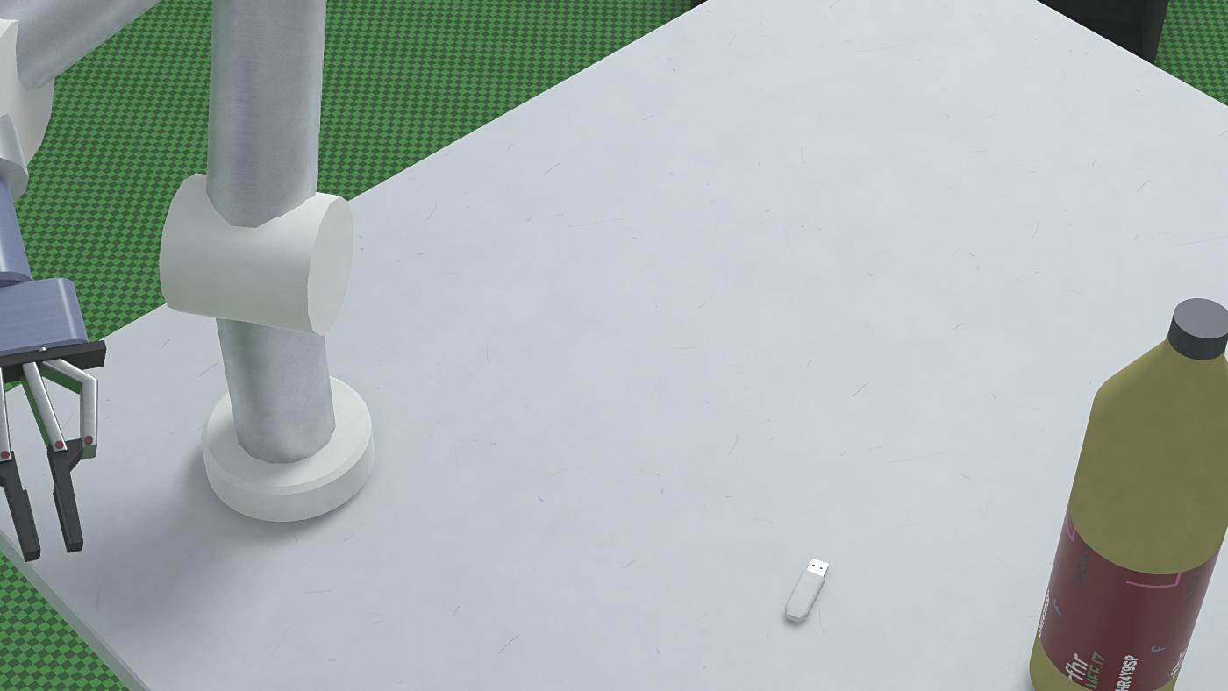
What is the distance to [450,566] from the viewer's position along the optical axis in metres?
1.353

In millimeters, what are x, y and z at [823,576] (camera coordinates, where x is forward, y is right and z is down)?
(1340, 135, 149)

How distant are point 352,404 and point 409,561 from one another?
0.398 ft

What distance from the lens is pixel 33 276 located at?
115.09 inches

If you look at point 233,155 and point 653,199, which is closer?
point 233,155

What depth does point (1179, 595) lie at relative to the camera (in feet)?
3.842

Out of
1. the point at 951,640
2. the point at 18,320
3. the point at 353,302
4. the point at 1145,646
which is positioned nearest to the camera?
the point at 18,320

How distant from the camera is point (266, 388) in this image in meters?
1.319

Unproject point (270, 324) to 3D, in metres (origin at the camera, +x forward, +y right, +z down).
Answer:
(1.264, -0.209, -0.013)

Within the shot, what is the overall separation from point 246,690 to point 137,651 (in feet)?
0.257

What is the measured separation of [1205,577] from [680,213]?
1.840 ft

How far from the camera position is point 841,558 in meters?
1.360

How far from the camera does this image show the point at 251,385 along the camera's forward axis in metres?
1.319

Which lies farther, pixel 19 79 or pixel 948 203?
pixel 948 203

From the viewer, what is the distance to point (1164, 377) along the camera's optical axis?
42.88 inches

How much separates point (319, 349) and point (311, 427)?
0.060 m

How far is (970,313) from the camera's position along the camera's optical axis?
4.996 feet

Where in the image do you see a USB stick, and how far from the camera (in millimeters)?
(806, 591), 1330 millimeters
